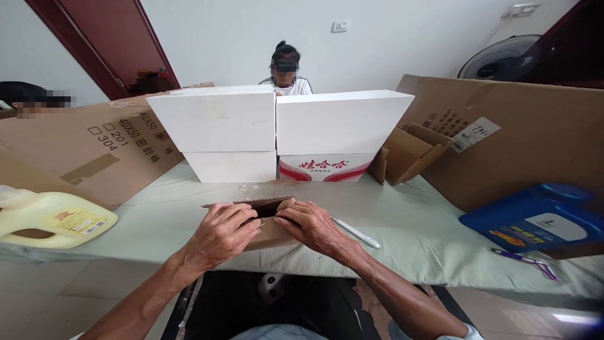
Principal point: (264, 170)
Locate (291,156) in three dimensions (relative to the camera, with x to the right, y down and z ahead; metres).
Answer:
(0.101, -0.071, 0.557)

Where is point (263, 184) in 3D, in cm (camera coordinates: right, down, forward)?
(-0.4, 7.9, 65.7)

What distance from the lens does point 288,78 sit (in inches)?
40.12

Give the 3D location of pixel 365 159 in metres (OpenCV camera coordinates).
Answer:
(0.364, -0.053, 0.535)

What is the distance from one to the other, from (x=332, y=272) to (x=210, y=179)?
59.0 cm

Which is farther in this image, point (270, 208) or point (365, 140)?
point (365, 140)

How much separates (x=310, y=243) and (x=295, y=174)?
42.3cm

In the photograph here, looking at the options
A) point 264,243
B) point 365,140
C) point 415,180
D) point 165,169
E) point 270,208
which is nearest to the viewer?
point 264,243

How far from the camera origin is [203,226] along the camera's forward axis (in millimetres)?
235

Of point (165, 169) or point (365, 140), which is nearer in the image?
point (365, 140)

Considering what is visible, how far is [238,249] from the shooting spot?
237 mm

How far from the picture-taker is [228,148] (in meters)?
0.52

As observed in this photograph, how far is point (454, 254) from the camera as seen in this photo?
1.301 feet

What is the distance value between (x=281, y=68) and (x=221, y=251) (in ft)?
4.28

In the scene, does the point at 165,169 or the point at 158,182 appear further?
the point at 165,169

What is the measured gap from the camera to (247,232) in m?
0.23

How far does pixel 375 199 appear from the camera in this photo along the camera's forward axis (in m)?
0.56

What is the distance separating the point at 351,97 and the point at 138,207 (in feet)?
2.88

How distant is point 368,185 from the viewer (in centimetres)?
62.3

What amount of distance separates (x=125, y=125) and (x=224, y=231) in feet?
2.23

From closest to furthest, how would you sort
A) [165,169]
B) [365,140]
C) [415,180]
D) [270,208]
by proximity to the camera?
[270,208] < [365,140] < [415,180] < [165,169]

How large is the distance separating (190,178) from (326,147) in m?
0.63

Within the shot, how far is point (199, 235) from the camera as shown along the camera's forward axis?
0.23 metres
